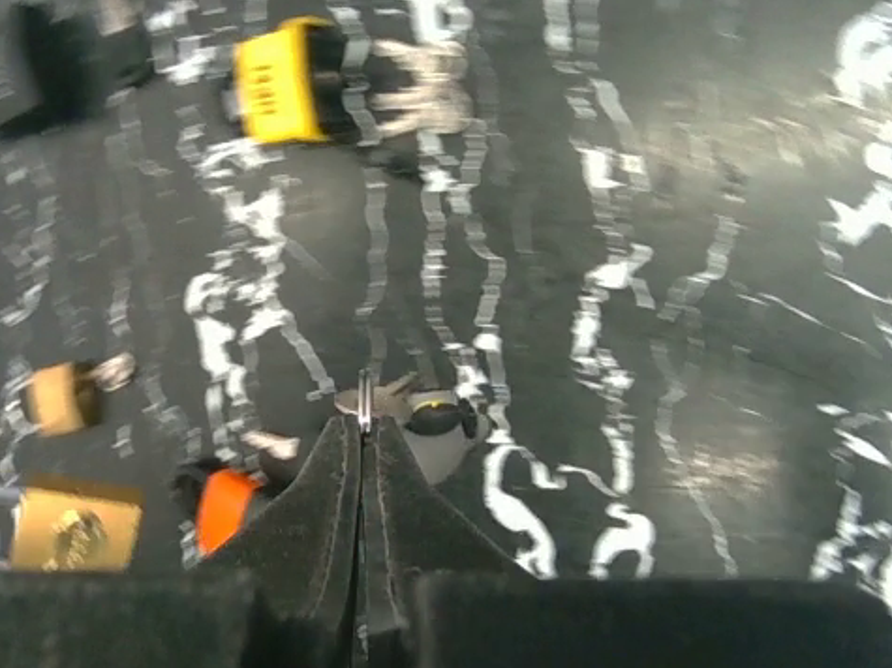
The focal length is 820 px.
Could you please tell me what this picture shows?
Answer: It shows a dark gripper above a black surface with white marbled streaks, with several small objects that look like padlocks scattered around.
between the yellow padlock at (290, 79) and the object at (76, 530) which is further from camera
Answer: the yellow padlock
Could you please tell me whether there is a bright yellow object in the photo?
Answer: Yes, there is a bright yellow object near the top.
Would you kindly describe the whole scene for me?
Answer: The view looks down past a dark gripper onto a dark, shiny surface with jagged white veins. Several small items in yellow, brassy gold, orange and grey lie on it, some of them resembling padlocks. The image is rather blurry, and light reflects off the surface on the right.
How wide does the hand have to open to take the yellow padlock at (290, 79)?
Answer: roughly 4.8 cm
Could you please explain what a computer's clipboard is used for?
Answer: It temporarily holds copied or cut content so that it can be pasted elsewhere.
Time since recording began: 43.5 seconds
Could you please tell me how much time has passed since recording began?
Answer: 43.5 seconds
